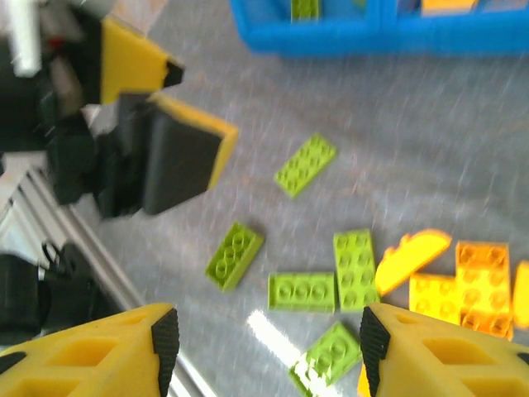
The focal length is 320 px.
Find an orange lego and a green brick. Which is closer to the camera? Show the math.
Orange lego: pixel (434, 294), depth ≈ 24.0 cm
Green brick: pixel (241, 244), depth ≈ 33.1 cm
Depths: 24.0 < 33.1
Answer: orange lego
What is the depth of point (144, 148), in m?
0.145
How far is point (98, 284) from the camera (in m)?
0.428
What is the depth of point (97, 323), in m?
0.076
